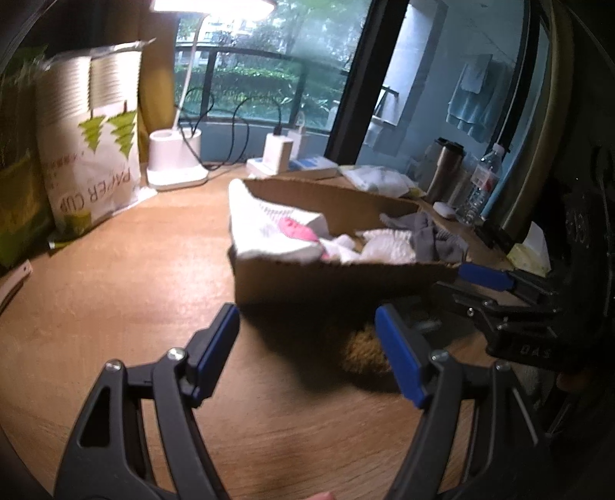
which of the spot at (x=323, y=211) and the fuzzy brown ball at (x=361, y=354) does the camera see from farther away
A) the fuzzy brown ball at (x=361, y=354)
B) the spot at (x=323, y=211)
B
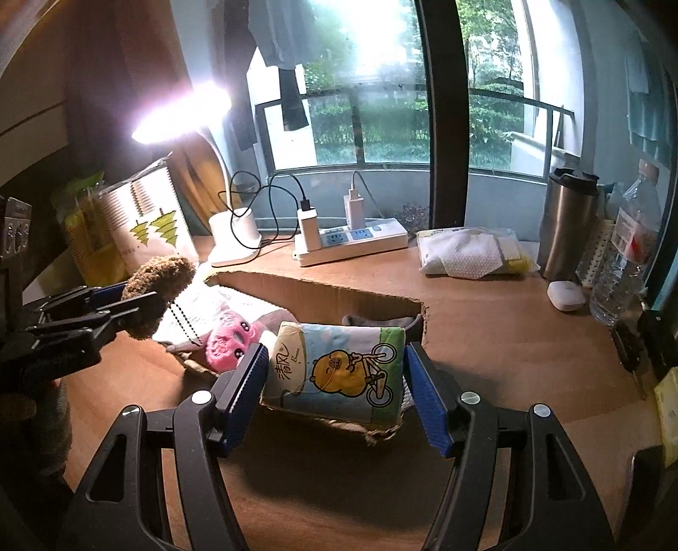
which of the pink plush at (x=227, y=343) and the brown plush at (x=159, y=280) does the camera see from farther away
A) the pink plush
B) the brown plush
A
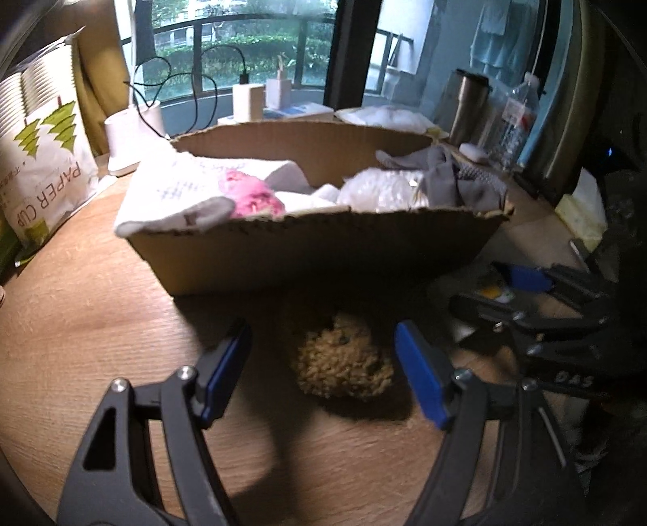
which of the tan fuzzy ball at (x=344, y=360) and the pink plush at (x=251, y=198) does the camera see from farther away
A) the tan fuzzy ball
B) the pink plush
B
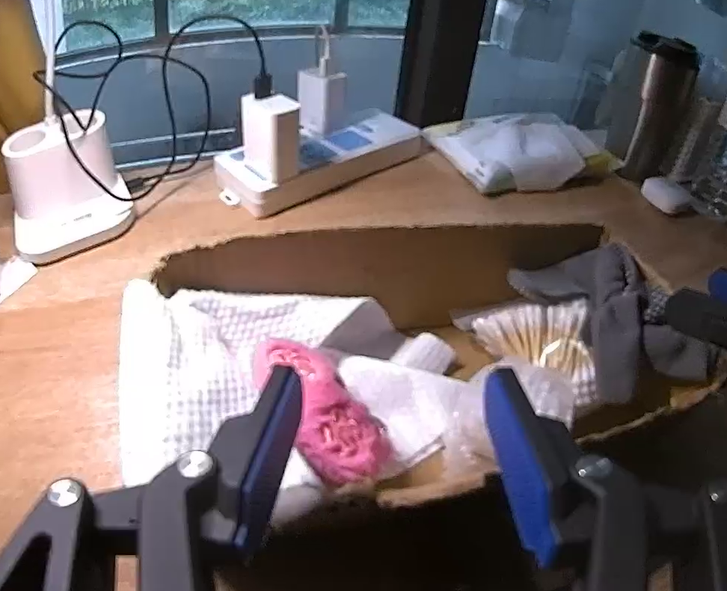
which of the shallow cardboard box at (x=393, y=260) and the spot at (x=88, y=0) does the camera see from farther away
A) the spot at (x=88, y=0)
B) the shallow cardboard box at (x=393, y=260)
A
